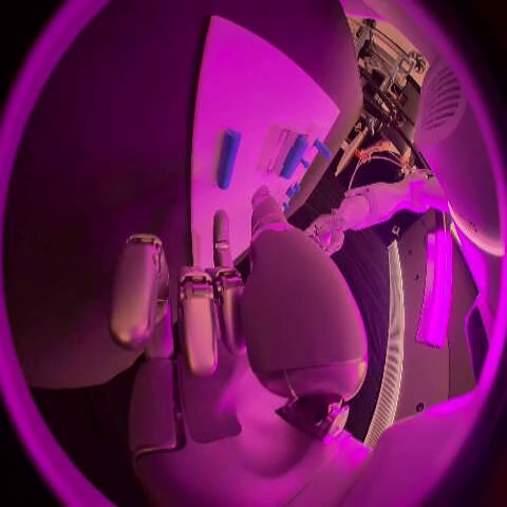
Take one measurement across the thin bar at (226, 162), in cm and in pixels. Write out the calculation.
Actual size ≈ 4.9 cm
Opposite edges: (220, 187), (234, 131)
Size in pixels = √((234 − 220)² + (187 − 131)²) = 58 px
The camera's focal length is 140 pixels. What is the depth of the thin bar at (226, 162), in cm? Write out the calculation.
Depth = focal length × actual size / size in pixels = 140 × 4.9 / 58 = 11.8 cm
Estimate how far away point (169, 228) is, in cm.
14.5
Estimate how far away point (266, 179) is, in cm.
23.7
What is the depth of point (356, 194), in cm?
38.4
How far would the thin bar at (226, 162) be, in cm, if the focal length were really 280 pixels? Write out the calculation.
Depth = focal length × actual size / size in pixels = 280 × 4.9 / 58 = 23.7 cm
